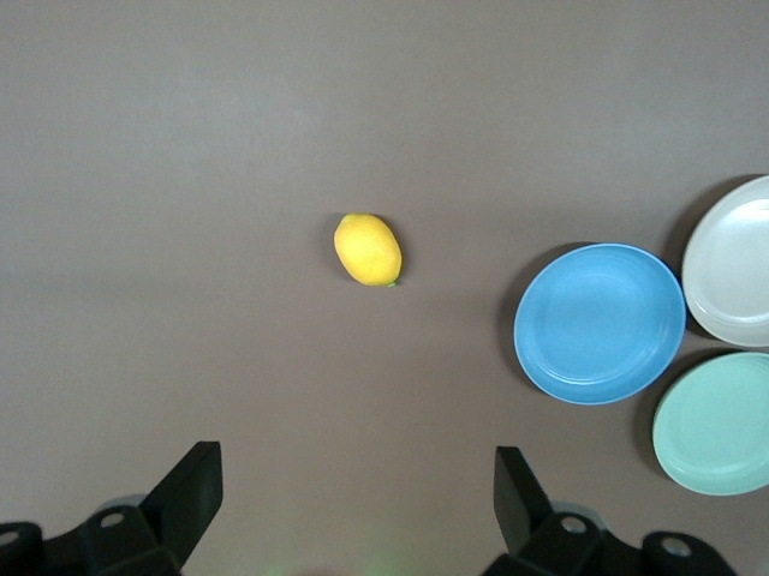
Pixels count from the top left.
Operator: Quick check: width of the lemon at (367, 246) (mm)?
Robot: around 68 millimeters
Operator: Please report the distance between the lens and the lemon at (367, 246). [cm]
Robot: around 48.5 centimeters
